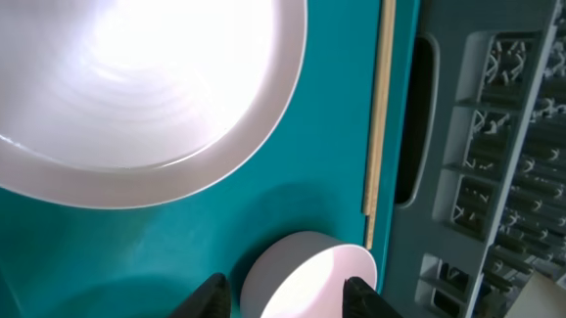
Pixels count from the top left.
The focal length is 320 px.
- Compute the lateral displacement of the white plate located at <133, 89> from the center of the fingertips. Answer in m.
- 0.079 m left
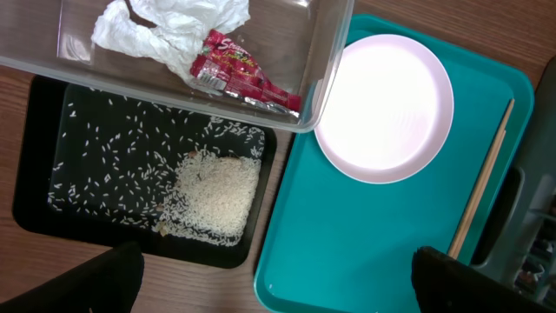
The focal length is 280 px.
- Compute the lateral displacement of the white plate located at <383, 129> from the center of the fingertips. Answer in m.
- 0.139 m right
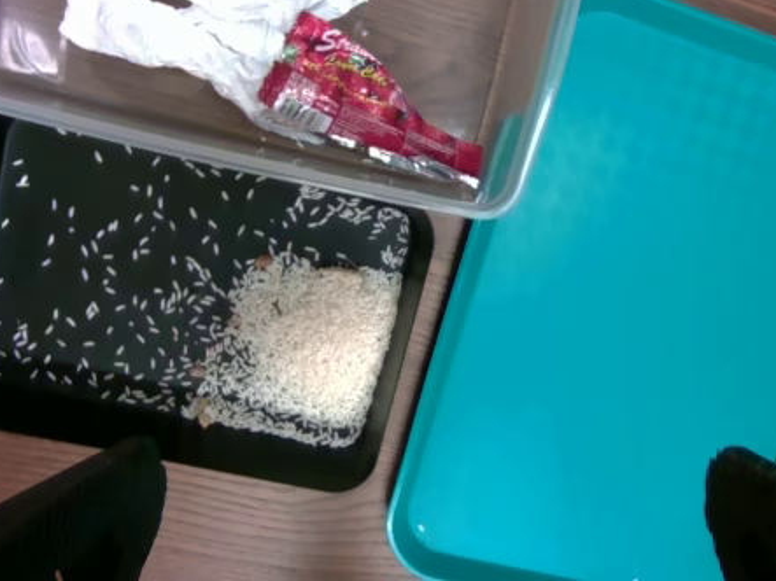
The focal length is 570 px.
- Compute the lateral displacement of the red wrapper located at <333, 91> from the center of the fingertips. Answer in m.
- 0.059 m left
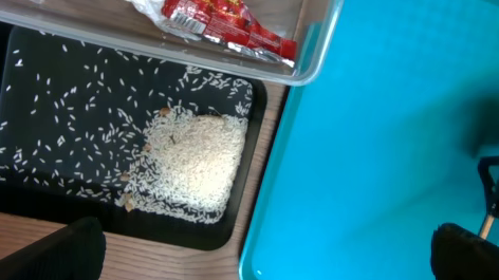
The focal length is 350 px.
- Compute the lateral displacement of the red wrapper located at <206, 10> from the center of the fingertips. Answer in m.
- 0.060 m left
